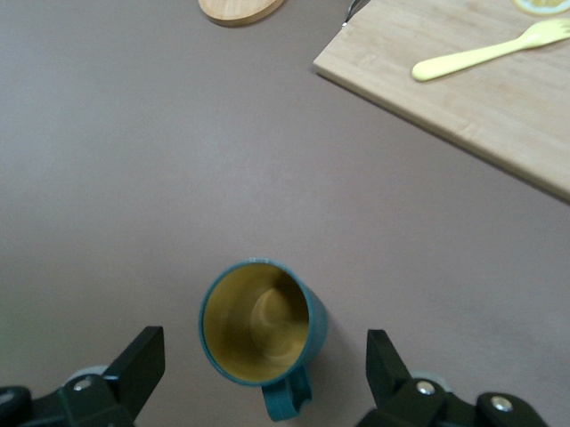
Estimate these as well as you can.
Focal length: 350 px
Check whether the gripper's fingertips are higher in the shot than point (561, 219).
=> no
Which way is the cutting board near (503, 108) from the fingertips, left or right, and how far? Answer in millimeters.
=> 215mm right
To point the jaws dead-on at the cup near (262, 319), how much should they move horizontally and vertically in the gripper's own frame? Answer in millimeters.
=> 14mm left; 49mm down
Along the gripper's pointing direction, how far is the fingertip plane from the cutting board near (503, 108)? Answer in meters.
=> 0.174m
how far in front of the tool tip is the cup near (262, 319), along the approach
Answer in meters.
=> 0.159m
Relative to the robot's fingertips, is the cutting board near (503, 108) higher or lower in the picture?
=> higher
